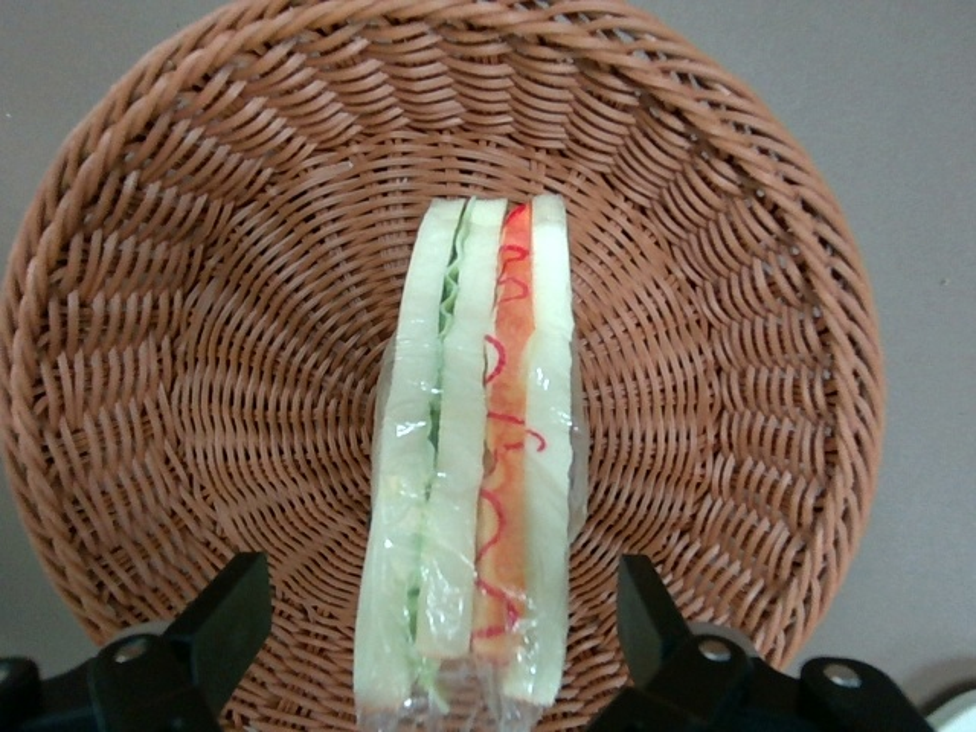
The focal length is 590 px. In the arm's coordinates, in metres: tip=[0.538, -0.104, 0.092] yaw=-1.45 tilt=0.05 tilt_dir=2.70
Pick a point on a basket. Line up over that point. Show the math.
Basket: pixel (197, 337)
Spot straight below the gripper: (448, 563)
Error right in the image ≈ -0.106 m
Error up in the image ≈ 0.052 m
Image right, in the arm's axes = (cos(yaw), sin(yaw)) = (cos(-1.45), sin(-1.45)) = (0.121, -0.993)
Image up, in the arm's axes = (-sin(yaw), cos(yaw)) = (0.993, 0.121)
Move = error right × image right + error up × image up = -0.106 × (0.121, -0.993) + 0.052 × (0.993, 0.121) = (0.039, 0.112) m
New position = tip + move = (0.538, -0.104) + (0.039, 0.112) = (0.577, 0.008) m
Distance to move = √(0.039² + 0.112²) = 0.119 m
Lined up to begin with (within 0.02 m)? 0.119 ≥ 0.02, so no
